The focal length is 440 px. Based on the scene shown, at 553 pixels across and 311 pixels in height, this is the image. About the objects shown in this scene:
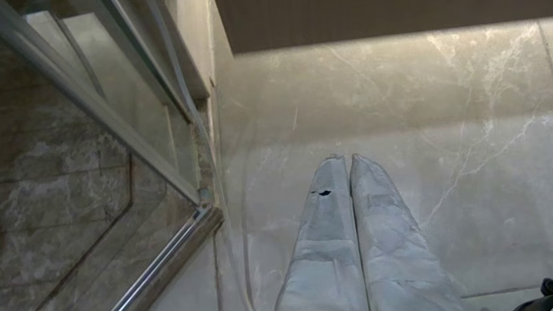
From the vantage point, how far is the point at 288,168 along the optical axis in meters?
0.651

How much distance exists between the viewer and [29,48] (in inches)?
10.34

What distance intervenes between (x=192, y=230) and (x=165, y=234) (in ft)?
0.120

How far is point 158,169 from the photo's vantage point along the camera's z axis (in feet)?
1.458

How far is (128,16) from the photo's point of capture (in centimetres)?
44.1

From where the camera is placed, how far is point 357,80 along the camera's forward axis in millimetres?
699

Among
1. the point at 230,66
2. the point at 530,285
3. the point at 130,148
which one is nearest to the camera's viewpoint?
the point at 130,148

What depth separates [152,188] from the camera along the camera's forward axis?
2.043 feet

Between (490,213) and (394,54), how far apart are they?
0.297 metres

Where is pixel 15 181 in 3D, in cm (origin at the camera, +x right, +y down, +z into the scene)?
(-37.1, 3.9, 63.6)

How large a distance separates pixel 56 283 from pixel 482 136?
2.131ft

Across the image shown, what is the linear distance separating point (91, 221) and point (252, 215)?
0.221m

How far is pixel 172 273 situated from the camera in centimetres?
58.6

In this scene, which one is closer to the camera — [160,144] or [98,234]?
[160,144]

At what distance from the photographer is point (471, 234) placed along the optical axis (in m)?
0.608

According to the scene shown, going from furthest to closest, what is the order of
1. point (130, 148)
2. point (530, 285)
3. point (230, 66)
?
point (230, 66) → point (530, 285) → point (130, 148)

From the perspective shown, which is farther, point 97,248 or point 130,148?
point 97,248

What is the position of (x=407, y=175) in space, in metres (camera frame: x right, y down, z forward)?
(0.196, 0.031, 0.642)

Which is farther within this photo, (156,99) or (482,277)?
(482,277)

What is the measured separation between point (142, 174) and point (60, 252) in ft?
0.486

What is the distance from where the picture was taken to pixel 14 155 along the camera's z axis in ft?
2.136

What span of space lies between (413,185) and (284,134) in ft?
0.689

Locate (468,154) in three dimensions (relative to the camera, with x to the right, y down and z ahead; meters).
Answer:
(0.294, -0.002, 0.650)
